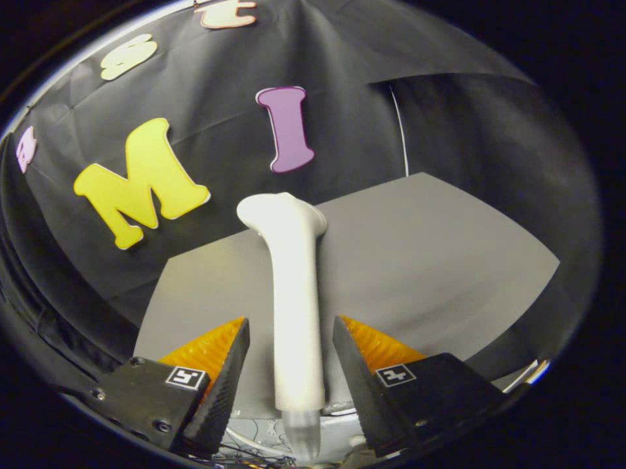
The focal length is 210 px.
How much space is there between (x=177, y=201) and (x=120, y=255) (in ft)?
0.94

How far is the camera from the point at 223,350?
91mm

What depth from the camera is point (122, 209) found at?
381mm

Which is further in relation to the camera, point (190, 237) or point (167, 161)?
point (190, 237)

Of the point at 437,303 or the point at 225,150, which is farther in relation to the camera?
the point at 225,150

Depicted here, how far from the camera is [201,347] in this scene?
0.09 m

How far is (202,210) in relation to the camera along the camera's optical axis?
51.7 cm

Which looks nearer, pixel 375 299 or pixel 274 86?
pixel 375 299

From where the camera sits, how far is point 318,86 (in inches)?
16.73

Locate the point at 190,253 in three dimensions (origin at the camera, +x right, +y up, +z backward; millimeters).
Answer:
(-218, -39, -328)

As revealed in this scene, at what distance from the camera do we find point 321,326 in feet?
0.53

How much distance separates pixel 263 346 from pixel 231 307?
0.223 feet

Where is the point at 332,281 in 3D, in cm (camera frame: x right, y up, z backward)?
(2.0, -5.2, -20.1)

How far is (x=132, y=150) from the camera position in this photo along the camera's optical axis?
330mm

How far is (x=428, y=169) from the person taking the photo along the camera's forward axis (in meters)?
0.49

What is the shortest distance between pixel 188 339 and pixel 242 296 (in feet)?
0.28

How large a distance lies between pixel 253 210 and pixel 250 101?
0.41 metres

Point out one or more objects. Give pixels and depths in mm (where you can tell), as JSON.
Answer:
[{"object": "grey table", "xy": [443, 260], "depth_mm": 182}, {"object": "white steamer", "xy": [293, 299]}]
